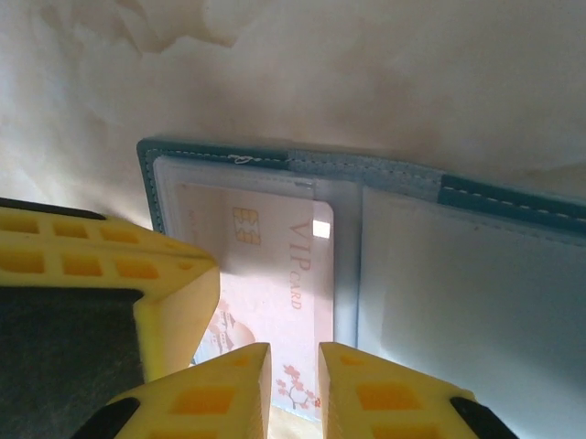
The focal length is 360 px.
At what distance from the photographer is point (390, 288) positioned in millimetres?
101

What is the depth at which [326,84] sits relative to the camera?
0.090 metres

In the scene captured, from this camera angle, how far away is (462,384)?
0.104m

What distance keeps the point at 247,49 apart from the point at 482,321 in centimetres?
9.5

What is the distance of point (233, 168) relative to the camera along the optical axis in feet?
0.351

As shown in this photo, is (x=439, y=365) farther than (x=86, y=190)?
No

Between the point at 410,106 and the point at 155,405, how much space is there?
81 mm

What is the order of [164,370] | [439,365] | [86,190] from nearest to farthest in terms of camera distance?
1. [164,370]
2. [439,365]
3. [86,190]

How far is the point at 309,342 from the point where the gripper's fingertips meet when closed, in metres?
0.025

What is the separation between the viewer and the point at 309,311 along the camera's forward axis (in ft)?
0.367

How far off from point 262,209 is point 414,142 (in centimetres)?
4.5

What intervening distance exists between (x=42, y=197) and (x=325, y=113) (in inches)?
6.07

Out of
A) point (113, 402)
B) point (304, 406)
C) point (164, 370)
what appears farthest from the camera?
point (304, 406)

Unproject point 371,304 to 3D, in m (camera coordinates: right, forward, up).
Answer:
(0.023, 0.105, -0.024)

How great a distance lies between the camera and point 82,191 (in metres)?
0.157

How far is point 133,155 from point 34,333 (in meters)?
0.085

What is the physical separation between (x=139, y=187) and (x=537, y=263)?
131 mm

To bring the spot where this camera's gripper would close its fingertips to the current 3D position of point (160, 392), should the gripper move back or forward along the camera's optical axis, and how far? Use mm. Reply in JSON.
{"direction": "back", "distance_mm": 27}

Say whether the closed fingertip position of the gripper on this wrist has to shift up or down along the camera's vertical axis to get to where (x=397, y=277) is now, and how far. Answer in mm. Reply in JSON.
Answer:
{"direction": "up", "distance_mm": 20}

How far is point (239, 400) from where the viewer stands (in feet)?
0.208

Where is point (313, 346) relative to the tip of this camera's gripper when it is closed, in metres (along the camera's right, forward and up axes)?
(0.006, 0.024, -0.005)

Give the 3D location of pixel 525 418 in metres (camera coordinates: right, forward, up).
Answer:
(0.064, 0.099, -0.054)

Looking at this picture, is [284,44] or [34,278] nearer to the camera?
[34,278]

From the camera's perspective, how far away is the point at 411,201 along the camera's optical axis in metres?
0.091

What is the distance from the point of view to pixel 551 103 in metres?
0.072

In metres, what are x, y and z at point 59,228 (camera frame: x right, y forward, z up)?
(-0.061, 0.093, -0.001)
